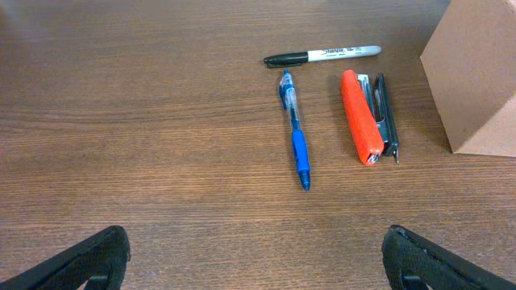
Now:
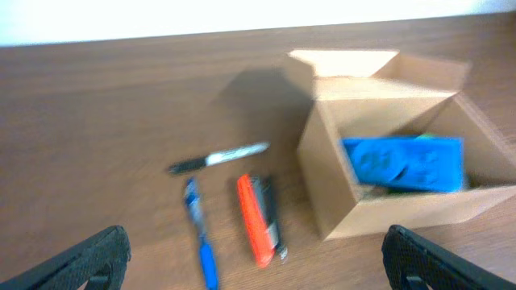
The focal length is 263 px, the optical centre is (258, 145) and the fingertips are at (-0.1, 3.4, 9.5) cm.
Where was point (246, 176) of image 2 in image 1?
[352, 71]
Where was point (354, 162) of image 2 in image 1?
out of view
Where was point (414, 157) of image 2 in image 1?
out of view
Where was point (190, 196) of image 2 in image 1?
[285, 85]
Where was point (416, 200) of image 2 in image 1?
out of view
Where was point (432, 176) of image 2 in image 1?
out of view
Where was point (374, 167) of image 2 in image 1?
out of view
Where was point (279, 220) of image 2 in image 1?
[392, 120]
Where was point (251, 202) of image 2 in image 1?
[356, 94]
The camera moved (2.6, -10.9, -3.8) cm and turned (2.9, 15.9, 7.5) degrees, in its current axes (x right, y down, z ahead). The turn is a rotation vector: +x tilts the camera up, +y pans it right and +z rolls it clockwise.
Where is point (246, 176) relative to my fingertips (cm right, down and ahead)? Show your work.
In image 1: (352, 71)
Lens distortion: small
With the camera's turn undone = (352, 71) rotated by (-2.9, -15.9, -7.5) degrees = (266, 82)
Disparity in y = 82 - 176 = -94 px
Pixels from centre = 82 - 145 = -63 px
Depth = (focal length × move down - pixels from centre × move ahead) / disparity = (263 × (-10.9) - (-63) × (-3.8)) / (-94) = (-2866.7 - 239.4) / (-94) = -3106.1 / (-94) = 33.0 cm
Right of the camera = (x - centre x) × depth / focal length = (246 - 258) × 33.0 / 263 = -1.5 cm
Down from the camera = (y - centre y) × depth / focal length = (176 - 145) × 33.0 / 263 = 3.9 cm
Offset = (right, down, depth) - fingertips = (-1.5, 3.9, 33.0) - (-0.1, 3.4, 9.5) = (-1.4, 0.5, 23.5) cm
Would closing now pinch that exact spot? no
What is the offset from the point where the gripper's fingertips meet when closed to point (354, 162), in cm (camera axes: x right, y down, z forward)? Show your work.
In image 1: out of view, so can't triangulate
Estimated depth ≈ 30.1 cm
Right of the camera = (x - centre x) × depth / focal length = (354 - 258) × 30.1 / 263 = 11.0 cm
Down from the camera = (y - centre y) × depth / focal length = (162 - 145) × 30.1 / 263 = 1.9 cm
Offset = (right, down, depth) - fingertips = (11.0, 1.9, 30.1) - (-0.1, 3.4, 9.5) = (11.1, -1.5, 20.6) cm
Would closing now pinch that exact spot? no
